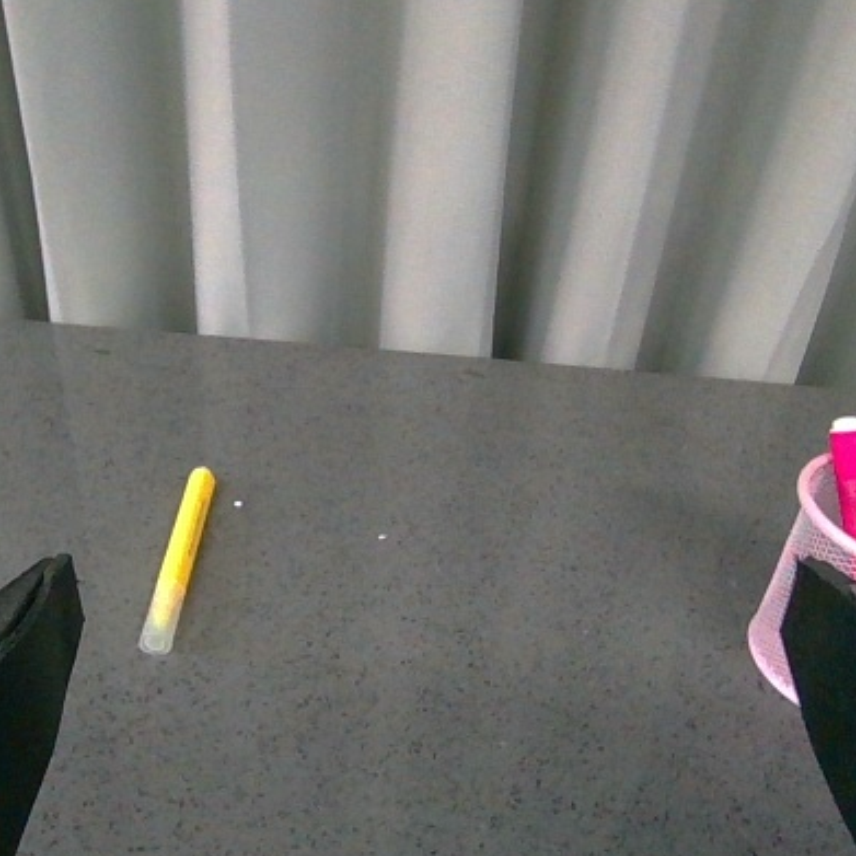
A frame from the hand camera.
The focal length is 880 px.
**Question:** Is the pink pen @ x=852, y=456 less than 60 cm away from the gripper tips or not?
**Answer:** Yes

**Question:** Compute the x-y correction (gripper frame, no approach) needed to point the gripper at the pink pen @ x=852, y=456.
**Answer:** 21.3 cm to the right and 13.7 cm down

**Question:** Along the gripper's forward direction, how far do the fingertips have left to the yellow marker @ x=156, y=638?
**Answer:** 22.9 cm

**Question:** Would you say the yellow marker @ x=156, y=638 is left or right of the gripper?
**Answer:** Left

